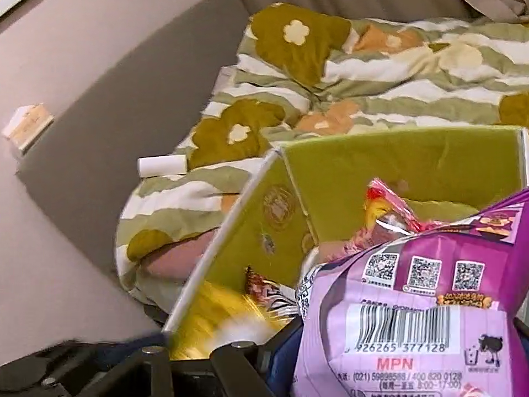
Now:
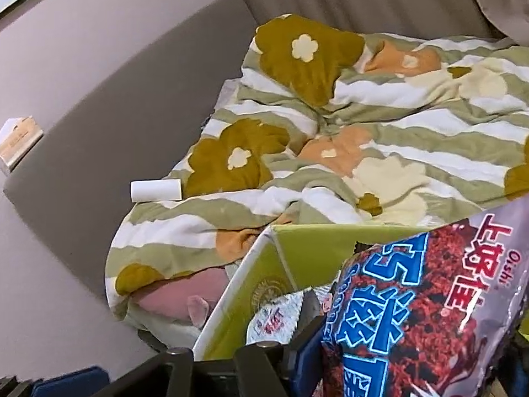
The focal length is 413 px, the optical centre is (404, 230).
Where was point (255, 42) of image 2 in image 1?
[250, 29]
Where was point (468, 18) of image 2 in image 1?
[447, 1]
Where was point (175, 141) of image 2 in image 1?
[176, 124]
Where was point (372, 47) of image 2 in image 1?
[358, 30]
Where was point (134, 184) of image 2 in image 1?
[141, 161]
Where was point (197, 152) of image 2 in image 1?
[199, 130]
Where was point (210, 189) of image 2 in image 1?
[214, 161]
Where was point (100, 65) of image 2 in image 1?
[104, 56]
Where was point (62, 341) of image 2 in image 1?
[72, 318]
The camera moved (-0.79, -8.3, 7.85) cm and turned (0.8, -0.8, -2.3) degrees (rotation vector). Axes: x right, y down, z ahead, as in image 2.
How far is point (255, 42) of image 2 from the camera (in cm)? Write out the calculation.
Same point in image 1: (250, 29)
Lens distortion: too large to triangulate
Depth ≈ 101.9 cm
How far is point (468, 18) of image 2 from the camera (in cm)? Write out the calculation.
Same point in image 1: (447, 1)
Lens distortion: too large to triangulate
Depth ≈ 120.0 cm
